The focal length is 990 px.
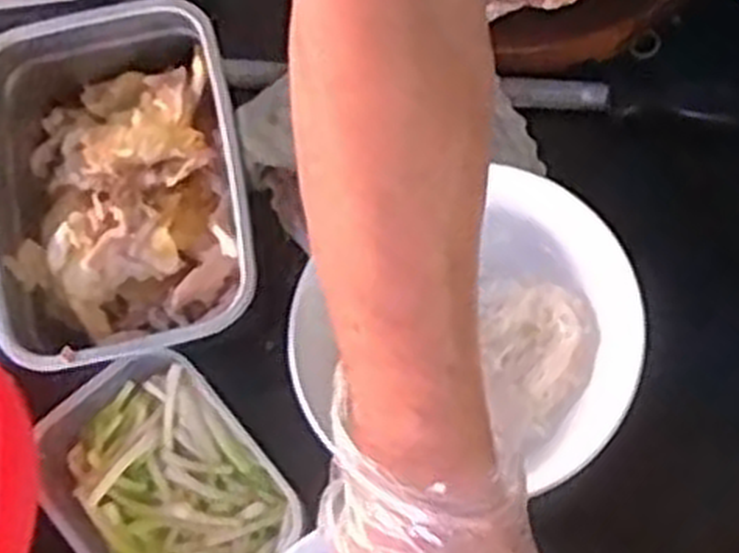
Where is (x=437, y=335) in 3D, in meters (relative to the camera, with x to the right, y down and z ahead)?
(0.029, 0.025, 0.410)

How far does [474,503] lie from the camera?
0.424 metres

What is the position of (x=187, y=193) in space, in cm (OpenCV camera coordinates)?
(-10.4, -4.9, 61.8)

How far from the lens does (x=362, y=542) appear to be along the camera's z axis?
0.452 metres

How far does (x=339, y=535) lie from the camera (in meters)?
0.469

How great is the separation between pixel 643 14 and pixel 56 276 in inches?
15.55

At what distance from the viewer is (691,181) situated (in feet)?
2.076

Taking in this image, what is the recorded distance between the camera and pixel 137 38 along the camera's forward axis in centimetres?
64.9

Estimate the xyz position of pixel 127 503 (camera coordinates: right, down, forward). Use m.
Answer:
(-0.136, 0.132, 0.604)

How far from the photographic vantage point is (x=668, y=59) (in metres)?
0.626

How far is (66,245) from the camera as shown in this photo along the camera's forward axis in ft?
1.996

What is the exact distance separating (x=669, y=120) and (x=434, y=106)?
299 mm

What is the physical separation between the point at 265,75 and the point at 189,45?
0.050 meters

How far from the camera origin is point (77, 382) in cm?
60.8

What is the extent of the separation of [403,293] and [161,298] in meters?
0.248

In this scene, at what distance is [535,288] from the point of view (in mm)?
593
